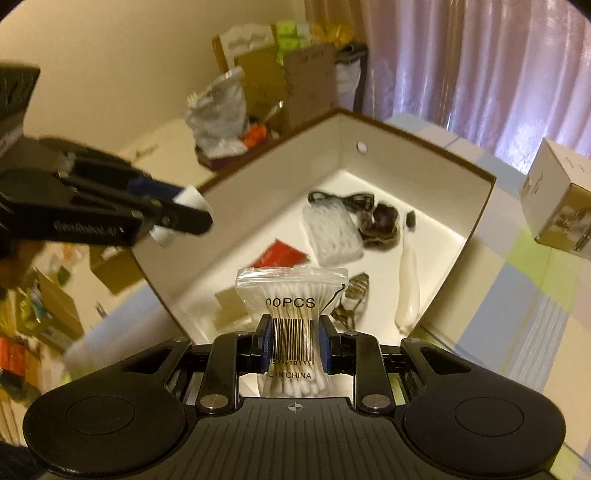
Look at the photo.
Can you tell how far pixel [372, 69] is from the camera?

122.0 cm

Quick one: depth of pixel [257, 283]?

14.5 cm

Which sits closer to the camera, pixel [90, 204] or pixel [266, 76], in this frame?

pixel [90, 204]

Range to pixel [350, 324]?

27.5 cm

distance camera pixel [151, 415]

4.7 cm

